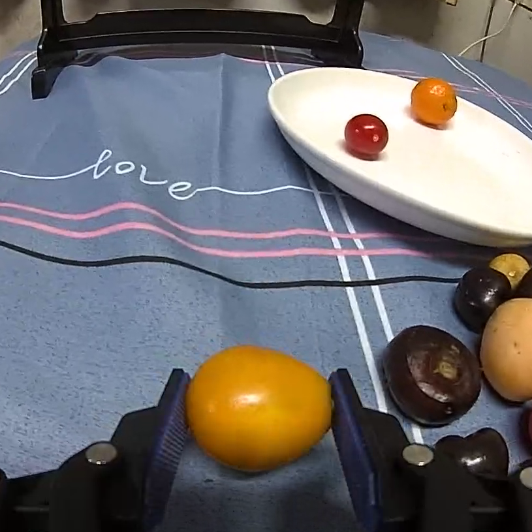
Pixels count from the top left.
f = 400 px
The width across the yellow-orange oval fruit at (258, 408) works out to 4.1 centimetres.
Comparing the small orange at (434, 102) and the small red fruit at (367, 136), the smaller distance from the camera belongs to the small red fruit.
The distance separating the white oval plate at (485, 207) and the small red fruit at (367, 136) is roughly 9.9 centimetres.
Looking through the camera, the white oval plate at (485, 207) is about 25.0 centimetres away.
